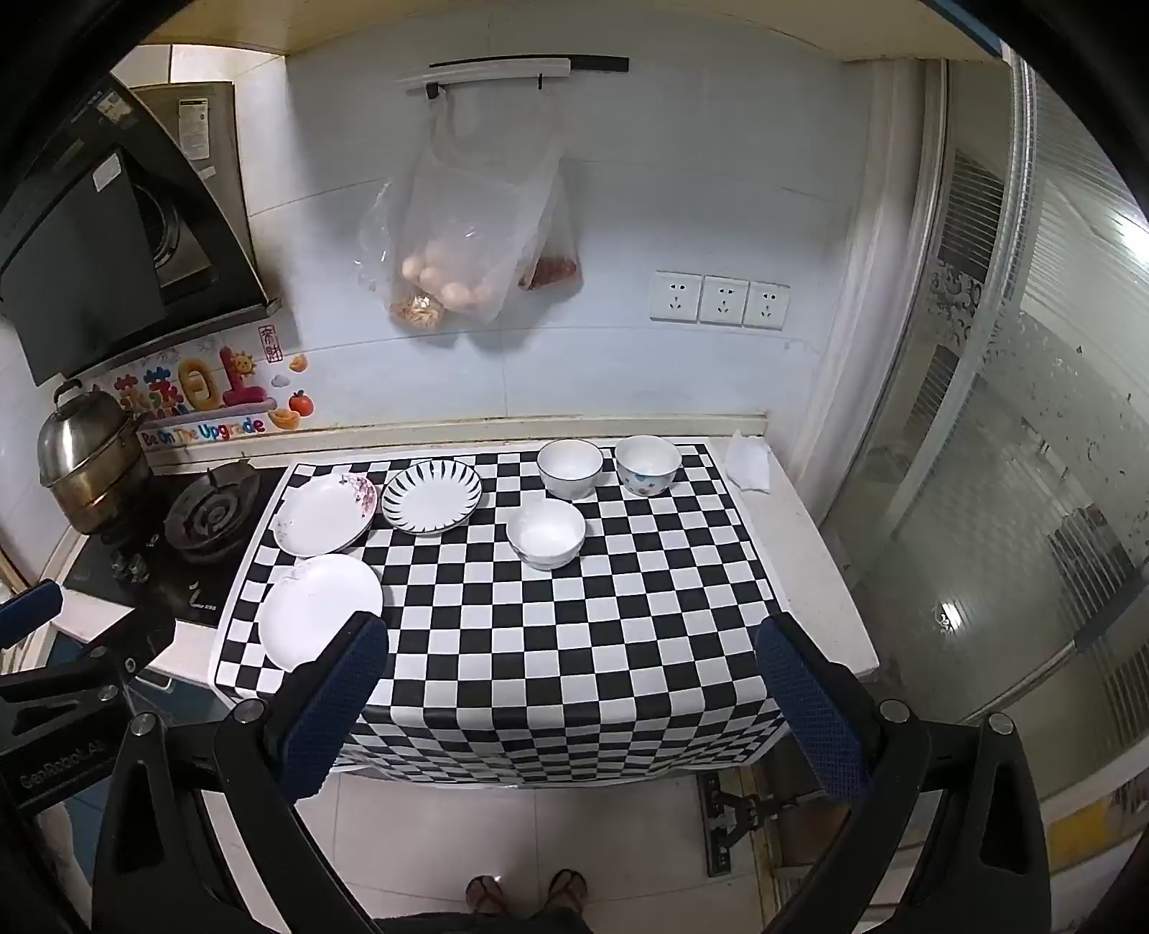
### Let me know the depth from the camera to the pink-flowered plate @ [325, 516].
About 0.692 m

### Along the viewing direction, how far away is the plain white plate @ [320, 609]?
About 0.548 m

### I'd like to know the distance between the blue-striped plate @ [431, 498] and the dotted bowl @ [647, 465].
About 0.371 m

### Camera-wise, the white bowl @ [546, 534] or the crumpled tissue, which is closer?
The white bowl

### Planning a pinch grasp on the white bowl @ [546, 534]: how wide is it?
About 0.108 m

